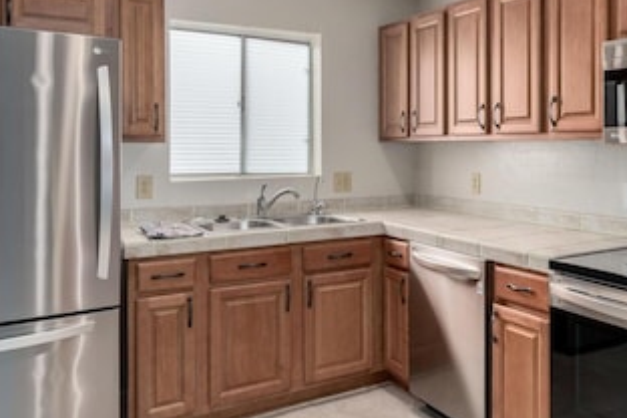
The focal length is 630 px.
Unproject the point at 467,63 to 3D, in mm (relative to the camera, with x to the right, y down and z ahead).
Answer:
(815, -772, 3175)

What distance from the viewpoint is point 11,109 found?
8.13 feet

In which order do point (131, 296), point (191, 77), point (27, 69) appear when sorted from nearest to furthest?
point (27, 69) < point (131, 296) < point (191, 77)

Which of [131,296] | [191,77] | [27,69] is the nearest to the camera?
[27,69]

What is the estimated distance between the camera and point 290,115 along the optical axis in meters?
4.02

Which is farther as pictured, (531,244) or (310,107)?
(310,107)

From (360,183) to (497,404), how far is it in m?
1.88

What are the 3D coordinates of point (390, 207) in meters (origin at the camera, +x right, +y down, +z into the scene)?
(0.54, -0.01, 4.21)

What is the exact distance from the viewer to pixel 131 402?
302 cm

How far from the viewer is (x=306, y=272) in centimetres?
329

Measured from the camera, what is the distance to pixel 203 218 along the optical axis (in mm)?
3738

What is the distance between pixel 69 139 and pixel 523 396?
201 centimetres

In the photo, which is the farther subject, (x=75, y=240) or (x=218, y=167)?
(x=218, y=167)

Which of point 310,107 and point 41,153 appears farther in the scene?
point 310,107

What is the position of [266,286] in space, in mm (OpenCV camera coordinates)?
(-204, 365, 3203)

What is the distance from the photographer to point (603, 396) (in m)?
2.03

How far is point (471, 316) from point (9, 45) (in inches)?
81.8

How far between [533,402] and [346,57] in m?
2.48

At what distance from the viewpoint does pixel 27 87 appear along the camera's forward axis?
2492mm

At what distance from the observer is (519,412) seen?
8.18 feet

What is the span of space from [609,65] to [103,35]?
7.48ft

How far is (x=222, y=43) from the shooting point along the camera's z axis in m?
3.80

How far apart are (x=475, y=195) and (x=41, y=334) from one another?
2.31 m
